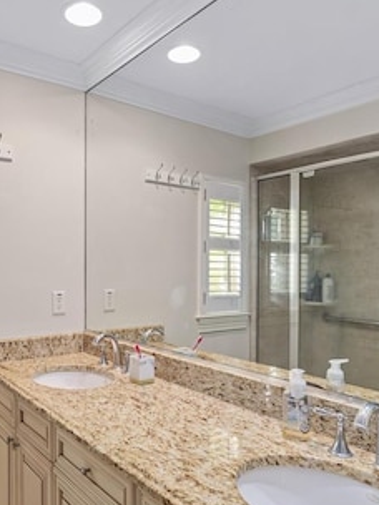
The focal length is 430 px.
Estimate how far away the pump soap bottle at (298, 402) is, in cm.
123.5
